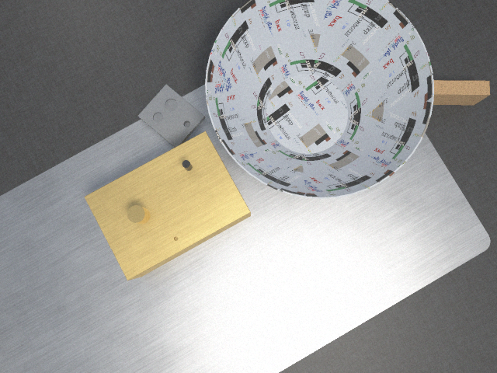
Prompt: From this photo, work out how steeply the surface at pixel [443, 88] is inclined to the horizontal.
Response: 0°

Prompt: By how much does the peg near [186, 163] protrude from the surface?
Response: 2.2 cm

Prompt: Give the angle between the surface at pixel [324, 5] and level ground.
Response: 61°

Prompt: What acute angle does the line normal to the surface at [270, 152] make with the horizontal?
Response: 32°

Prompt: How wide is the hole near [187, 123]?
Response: 0.9 cm

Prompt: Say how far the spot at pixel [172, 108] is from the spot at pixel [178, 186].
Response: 12.9 cm

